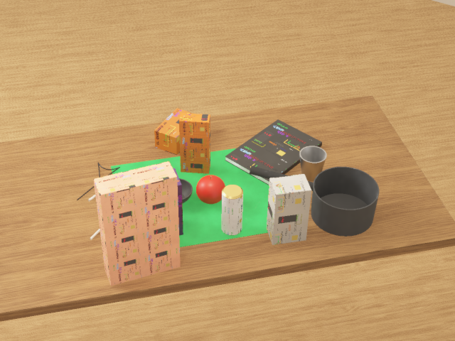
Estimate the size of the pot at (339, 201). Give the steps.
Real size ≈ 17.9 cm
Edges: (311, 204), (378, 198)
Size in pixels = √((378 − 311)² + (204 − 198)²) = 67 px
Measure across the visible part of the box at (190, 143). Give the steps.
Real size ≈ 8.2 cm
Edges: (180, 143), (210, 143)
Size in pixels = 210 − 180 = 30 px
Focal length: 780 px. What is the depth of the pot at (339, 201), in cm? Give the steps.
Depth = focal length × real size / size in pixels = 780 × 17.9 / 67 = 208.4 cm
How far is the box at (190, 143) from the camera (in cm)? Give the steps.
Depth = focal length × real size / size in pixels = 780 × 8.2 / 30 = 213.2 cm
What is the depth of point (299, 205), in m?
1.919
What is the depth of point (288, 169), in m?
2.209
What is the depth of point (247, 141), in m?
2.291
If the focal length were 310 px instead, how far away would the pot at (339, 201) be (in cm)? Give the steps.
Depth = focal length × real size / size in pixels = 310 × 17.9 / 67 = 82.8 cm
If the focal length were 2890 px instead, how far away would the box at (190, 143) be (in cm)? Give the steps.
Depth = focal length × real size / size in pixels = 2890 × 8.2 / 30 = 789.9 cm
